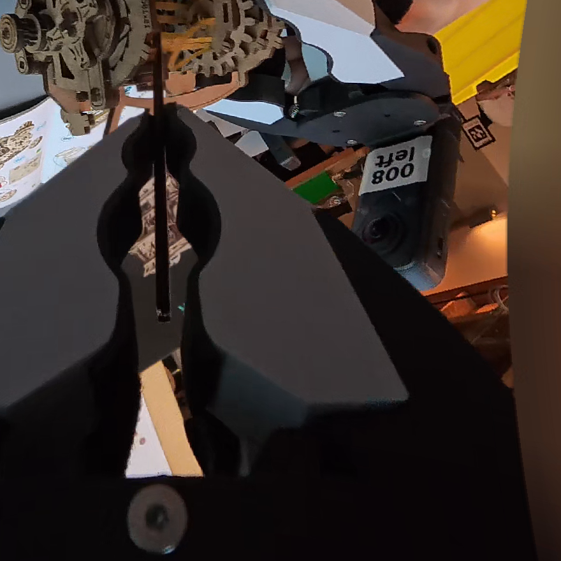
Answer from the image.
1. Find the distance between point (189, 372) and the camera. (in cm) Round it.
around 8 cm
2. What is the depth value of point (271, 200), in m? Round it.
around 0.10 m
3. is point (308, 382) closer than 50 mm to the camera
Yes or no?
no
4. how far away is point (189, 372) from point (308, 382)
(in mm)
around 20 mm
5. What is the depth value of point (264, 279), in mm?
around 85 mm
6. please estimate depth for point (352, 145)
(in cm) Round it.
around 31 cm
